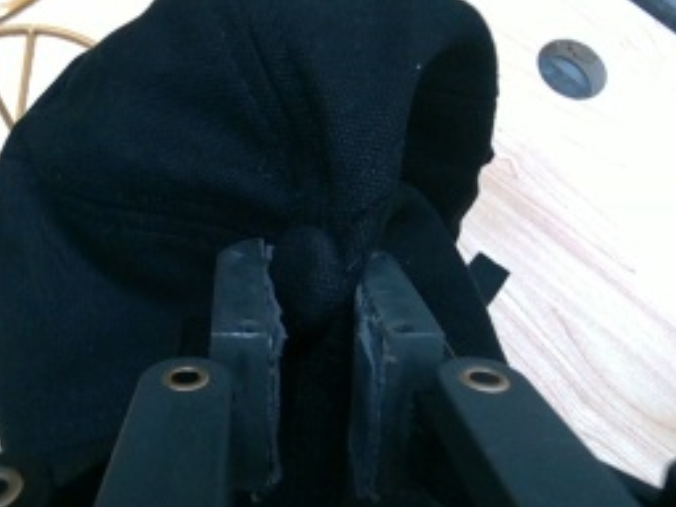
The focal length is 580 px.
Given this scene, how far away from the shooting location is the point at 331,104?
94mm

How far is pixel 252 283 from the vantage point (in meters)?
0.089

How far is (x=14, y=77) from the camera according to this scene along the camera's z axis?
33.5 centimetres

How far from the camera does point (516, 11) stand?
43.5 cm

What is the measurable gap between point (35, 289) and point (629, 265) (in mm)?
358

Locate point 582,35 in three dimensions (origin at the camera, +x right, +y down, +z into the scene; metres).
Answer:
(0.172, -0.157, 0.440)

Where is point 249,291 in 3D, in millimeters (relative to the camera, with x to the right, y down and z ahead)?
(-14, 6, 86)

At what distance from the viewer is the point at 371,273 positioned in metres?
0.095

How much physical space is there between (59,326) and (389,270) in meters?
0.081

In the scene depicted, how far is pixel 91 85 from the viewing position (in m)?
0.135

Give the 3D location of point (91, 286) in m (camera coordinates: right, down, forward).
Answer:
(-0.058, 0.008, 0.128)

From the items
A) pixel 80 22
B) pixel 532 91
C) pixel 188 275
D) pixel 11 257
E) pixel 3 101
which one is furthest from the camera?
pixel 532 91

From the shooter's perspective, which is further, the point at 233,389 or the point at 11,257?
the point at 11,257

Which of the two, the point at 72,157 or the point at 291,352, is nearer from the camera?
the point at 291,352

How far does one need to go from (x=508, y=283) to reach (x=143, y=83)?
0.289 metres

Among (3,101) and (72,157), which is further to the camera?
(3,101)

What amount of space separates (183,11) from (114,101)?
0.025 metres

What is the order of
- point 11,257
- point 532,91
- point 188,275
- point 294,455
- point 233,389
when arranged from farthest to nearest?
point 532,91
point 11,257
point 188,275
point 294,455
point 233,389

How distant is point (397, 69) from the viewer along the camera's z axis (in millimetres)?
103

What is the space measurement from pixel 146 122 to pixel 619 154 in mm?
374

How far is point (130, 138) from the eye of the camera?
4.48 inches

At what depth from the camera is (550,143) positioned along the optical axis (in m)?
0.403

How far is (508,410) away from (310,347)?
0.034 metres
